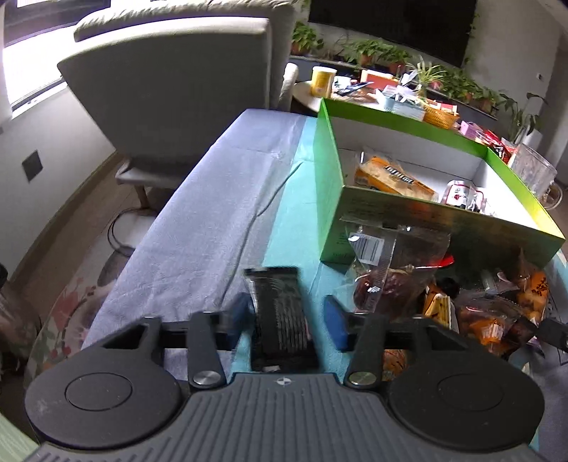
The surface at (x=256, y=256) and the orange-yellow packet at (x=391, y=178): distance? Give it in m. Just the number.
0.132
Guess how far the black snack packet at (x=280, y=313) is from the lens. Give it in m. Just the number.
0.140
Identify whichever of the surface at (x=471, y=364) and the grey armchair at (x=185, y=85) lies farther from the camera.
grey armchair at (x=185, y=85)
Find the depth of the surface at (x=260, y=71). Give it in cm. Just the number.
47.3
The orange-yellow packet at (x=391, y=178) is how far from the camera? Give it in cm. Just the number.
21.5
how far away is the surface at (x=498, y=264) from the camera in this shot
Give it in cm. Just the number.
19.3
